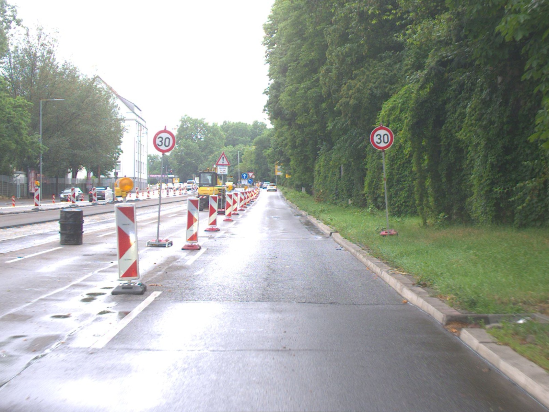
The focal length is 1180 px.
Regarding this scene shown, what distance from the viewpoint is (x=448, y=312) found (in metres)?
13.4

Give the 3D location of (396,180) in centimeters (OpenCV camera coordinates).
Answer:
(470, -100, 4542)

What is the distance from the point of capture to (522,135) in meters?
28.5

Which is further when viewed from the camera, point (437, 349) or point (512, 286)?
point (512, 286)

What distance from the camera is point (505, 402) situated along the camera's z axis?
8362mm

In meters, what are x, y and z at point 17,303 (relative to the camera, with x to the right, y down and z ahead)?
(-3.25, 1.22, 14.93)

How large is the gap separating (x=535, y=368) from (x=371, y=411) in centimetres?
192

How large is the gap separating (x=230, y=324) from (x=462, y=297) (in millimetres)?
3025

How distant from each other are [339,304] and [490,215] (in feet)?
45.9

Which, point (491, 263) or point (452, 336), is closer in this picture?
point (452, 336)

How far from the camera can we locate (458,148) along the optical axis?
3321cm

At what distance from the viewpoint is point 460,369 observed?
9818mm

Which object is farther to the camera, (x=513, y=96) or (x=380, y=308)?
(x=513, y=96)

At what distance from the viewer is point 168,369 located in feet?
32.3

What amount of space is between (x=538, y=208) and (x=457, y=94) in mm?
6397

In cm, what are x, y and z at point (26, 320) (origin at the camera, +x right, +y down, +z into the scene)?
(-272, 125, 1294)

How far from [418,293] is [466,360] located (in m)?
5.85

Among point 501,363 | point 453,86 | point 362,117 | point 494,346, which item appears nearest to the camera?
point 501,363

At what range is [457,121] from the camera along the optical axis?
109 ft

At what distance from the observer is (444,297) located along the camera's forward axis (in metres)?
15.1

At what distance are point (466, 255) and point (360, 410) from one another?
1297 centimetres

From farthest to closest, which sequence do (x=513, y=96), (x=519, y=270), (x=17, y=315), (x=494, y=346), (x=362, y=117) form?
(x=362, y=117) → (x=513, y=96) → (x=519, y=270) → (x=17, y=315) → (x=494, y=346)

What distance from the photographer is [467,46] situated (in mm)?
28919
